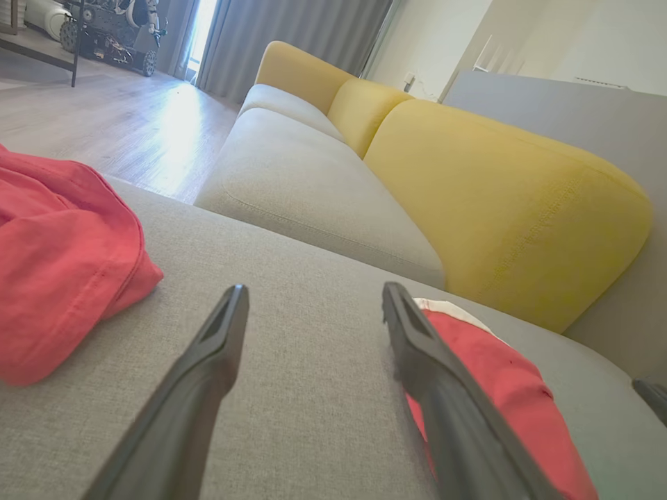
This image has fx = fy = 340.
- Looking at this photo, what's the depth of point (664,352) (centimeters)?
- 67.3 centimeters
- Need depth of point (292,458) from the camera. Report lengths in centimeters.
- 20.2 centimeters
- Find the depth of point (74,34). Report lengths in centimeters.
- 232.6 centimeters
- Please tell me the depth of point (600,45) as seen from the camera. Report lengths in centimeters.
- 137.6 centimeters
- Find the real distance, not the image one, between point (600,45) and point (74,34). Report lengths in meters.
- 3.167 meters
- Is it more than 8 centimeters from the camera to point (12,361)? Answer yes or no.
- Yes
